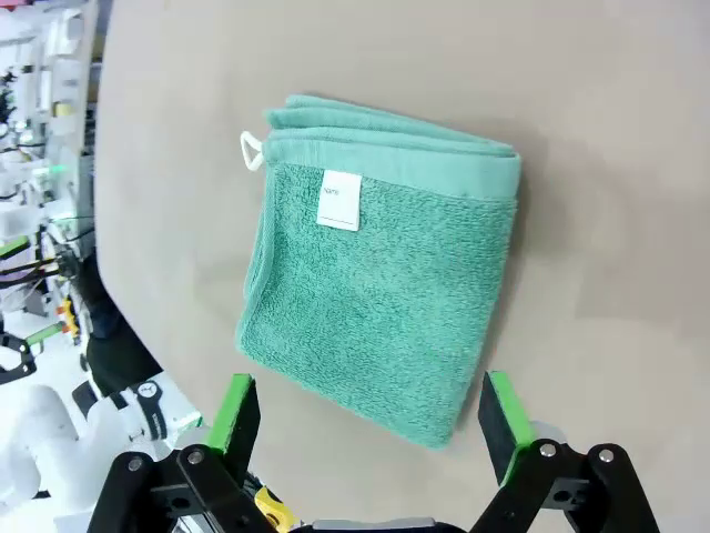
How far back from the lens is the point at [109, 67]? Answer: 497 mm
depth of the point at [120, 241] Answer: 556 mm
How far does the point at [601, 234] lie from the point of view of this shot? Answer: 160 mm
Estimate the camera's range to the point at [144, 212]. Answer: 467 mm
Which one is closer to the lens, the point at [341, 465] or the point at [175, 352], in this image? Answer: The point at [341, 465]
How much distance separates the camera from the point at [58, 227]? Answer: 1331 mm
